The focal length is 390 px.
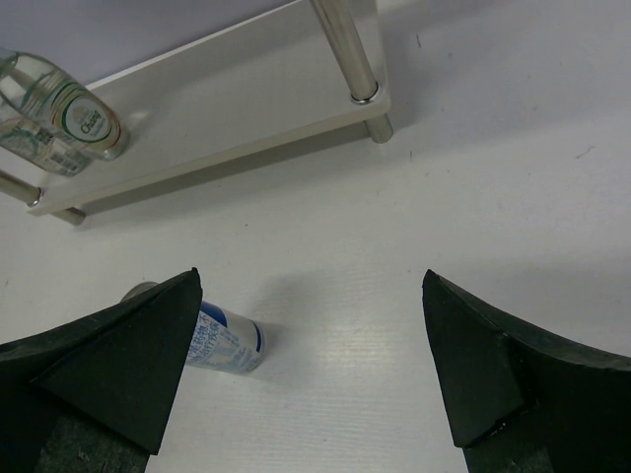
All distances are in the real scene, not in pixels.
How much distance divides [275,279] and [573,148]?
30.0cm

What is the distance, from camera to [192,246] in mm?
459

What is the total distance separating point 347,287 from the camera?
1.194 feet

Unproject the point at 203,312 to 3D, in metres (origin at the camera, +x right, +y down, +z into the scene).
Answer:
(-0.092, 0.060, 0.297)

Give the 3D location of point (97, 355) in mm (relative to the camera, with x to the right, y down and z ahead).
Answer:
(-50, 27, 85)

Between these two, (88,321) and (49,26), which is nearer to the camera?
(88,321)

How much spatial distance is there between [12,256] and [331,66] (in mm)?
569

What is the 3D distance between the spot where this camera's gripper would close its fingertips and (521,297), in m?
0.227

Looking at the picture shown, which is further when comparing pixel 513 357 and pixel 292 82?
pixel 292 82

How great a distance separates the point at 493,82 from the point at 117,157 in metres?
0.441

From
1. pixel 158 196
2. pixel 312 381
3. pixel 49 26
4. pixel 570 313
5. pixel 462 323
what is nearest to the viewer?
pixel 462 323

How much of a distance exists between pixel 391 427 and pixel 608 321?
0.178 meters

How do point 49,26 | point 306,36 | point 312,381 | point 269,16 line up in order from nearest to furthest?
point 312,381 → point 306,36 → point 269,16 → point 49,26

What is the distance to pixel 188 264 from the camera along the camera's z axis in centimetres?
45.0

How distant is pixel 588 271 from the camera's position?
0.294m

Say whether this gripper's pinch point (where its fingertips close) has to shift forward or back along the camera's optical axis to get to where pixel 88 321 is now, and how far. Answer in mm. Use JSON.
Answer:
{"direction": "back", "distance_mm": 54}

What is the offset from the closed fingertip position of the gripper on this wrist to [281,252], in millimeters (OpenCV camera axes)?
(-39, 1, 258)

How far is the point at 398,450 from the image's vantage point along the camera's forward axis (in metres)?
0.295

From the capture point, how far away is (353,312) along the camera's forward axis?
35.2 cm

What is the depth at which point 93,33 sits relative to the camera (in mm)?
639

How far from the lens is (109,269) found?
1.635ft

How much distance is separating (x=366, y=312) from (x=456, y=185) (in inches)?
5.73

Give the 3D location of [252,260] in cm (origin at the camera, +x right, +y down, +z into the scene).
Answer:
(-7.6, 2.8, 41.8)

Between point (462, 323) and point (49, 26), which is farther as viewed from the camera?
point (49, 26)

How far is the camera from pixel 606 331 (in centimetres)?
27.5

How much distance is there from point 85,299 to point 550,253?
0.528 meters

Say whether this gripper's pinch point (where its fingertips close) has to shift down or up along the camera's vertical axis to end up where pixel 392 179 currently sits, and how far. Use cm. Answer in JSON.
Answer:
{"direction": "up", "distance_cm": 7.4}
